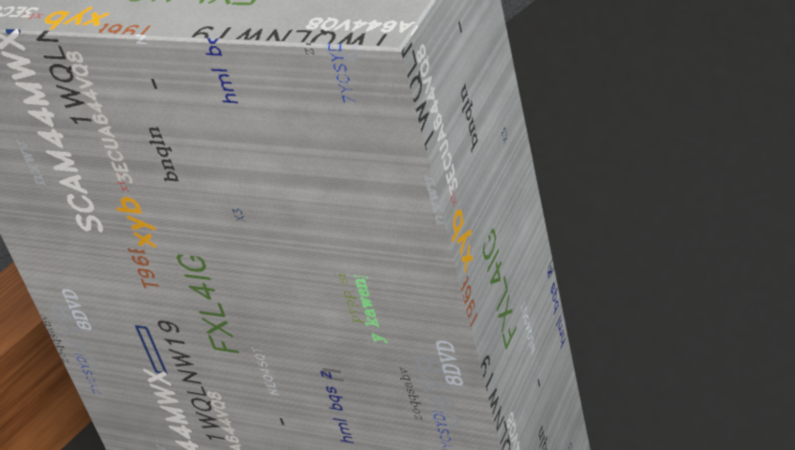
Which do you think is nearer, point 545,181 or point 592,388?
point 592,388

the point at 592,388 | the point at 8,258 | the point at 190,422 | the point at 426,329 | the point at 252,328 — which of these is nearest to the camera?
the point at 426,329

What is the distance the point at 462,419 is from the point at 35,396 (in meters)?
0.21

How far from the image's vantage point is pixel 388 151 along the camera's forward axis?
373 millimetres

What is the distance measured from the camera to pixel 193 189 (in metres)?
0.41

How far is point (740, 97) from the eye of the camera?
2.188 feet

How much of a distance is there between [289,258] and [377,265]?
1.08 inches

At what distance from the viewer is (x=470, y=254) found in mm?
399

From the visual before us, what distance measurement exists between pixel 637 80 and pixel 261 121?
346 mm

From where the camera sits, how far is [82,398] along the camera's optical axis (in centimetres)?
50.6

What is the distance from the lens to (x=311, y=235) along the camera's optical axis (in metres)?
0.41

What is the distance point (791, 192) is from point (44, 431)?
0.31m

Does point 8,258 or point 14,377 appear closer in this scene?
point 14,377

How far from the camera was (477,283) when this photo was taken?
0.41 m

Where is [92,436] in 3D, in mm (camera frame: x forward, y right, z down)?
(587, -119, 83)

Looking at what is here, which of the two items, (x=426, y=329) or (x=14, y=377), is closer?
(x=426, y=329)

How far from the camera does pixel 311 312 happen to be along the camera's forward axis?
42.7cm

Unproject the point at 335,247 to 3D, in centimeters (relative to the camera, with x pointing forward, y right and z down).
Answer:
(40.4, -1.7, 0.6)

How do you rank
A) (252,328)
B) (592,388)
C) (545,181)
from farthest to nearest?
(545,181)
(592,388)
(252,328)

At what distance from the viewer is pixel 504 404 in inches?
17.03

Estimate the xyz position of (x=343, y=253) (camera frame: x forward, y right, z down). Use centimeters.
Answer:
(40.5, -1.5, 0.8)

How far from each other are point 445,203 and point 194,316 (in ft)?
0.35

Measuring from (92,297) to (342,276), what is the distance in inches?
3.79
